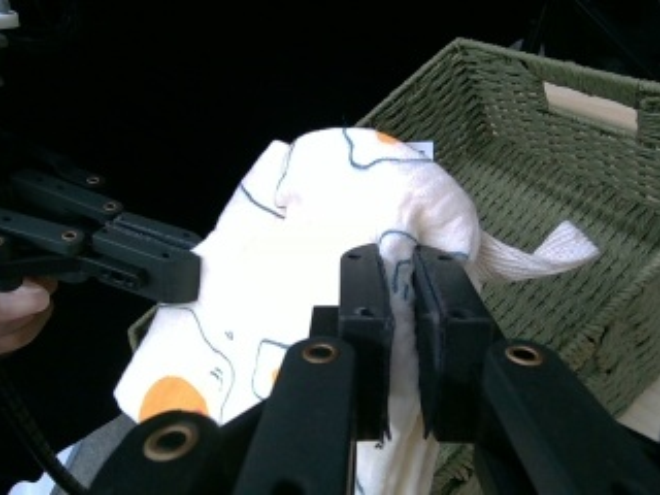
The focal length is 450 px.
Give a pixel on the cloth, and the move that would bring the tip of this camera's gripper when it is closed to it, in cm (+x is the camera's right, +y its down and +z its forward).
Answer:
[326,217], offset (-1.5, -1.7, 4.6)

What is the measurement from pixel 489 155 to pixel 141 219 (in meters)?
0.369

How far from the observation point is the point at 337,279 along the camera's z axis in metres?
0.139

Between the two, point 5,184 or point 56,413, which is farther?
point 56,413

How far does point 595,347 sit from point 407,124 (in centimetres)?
26.3

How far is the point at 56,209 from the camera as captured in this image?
0.604 feet

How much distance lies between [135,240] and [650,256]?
0.336 meters

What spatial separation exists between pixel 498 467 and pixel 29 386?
4.302 ft

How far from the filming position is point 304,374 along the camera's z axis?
0.066 meters

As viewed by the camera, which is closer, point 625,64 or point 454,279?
point 454,279

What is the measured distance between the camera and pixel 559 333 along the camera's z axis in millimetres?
314

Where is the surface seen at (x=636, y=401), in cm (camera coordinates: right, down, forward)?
(19.3, 9.7, 27.2)

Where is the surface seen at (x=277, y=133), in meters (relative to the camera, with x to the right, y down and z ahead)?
(-0.113, -0.249, 0.981)

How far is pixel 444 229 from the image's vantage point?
134mm

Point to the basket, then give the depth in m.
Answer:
[636, 194], 0.337 m

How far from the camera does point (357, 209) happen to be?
14.5 cm

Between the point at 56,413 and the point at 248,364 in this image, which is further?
the point at 56,413

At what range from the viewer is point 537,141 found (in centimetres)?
40.0

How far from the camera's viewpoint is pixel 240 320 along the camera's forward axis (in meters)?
0.171
